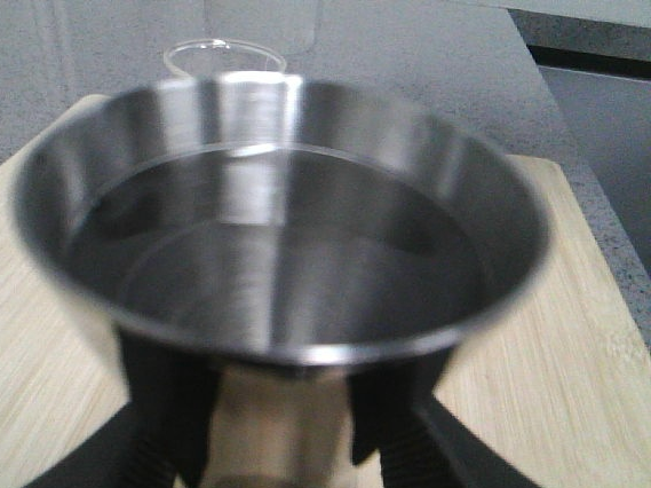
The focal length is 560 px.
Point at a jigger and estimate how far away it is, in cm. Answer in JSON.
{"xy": [276, 246], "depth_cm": 10.7}
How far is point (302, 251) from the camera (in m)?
0.108
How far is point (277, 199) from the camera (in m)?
0.107
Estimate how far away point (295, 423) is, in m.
0.064
